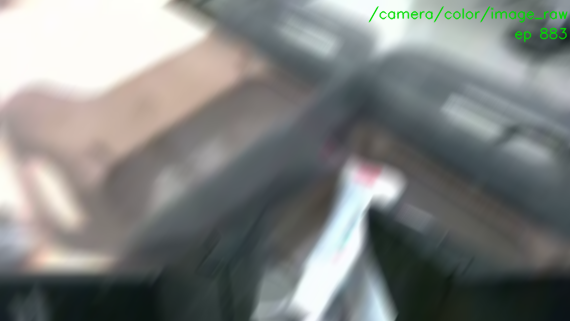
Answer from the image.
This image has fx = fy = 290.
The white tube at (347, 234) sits 0.062 meters from the gripper's fingertips.
